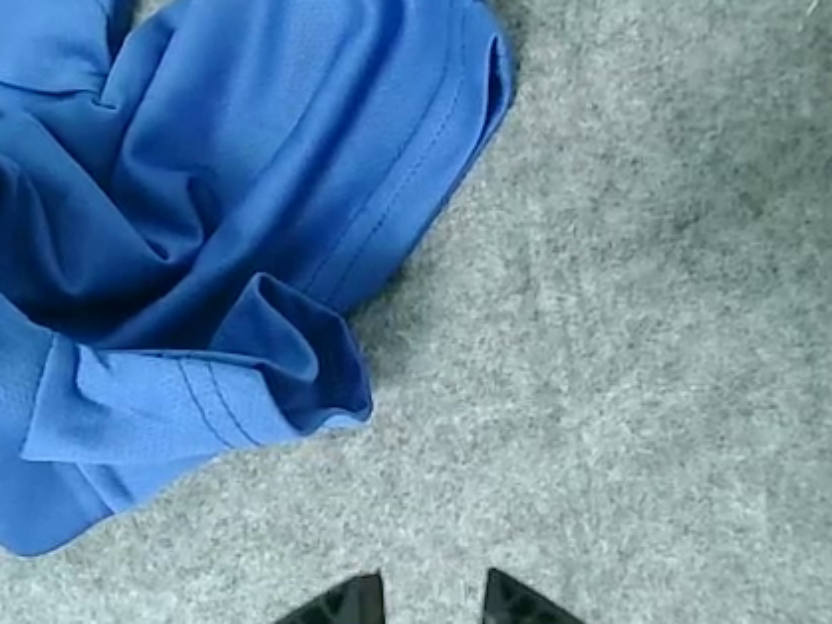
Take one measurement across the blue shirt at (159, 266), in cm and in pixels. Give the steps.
Physical size ≈ 13.9 cm
Edges: (159, 10), (159, 489)
Size in pixels = 489 − 10 = 479 px
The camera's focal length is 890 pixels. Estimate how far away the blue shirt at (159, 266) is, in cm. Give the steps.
Depth = focal length × physical size ÷ size in pixels = 890 × 13.9 ÷ 479 = 25.8 cm
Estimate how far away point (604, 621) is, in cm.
25.0
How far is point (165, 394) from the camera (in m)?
0.187
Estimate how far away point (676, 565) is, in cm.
24.2
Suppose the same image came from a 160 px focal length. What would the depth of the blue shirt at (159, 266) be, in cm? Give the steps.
Depth = focal length × physical size ÷ size in pixels = 160 × 13.9 ÷ 479 = 4.6 cm
